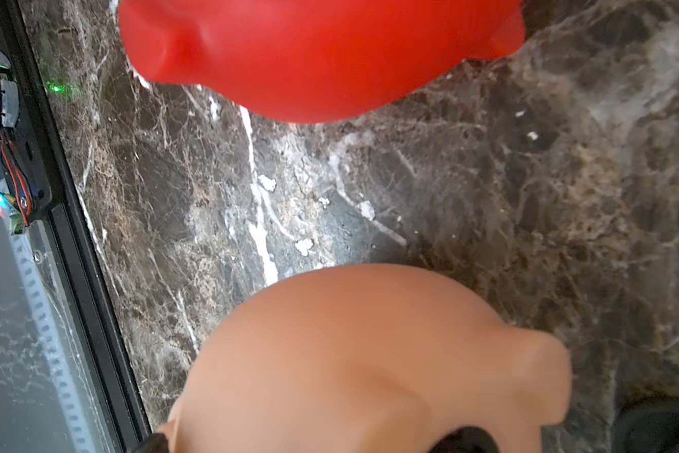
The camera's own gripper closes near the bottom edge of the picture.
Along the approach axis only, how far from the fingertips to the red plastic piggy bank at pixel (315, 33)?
Around 2.6 centimetres to go.
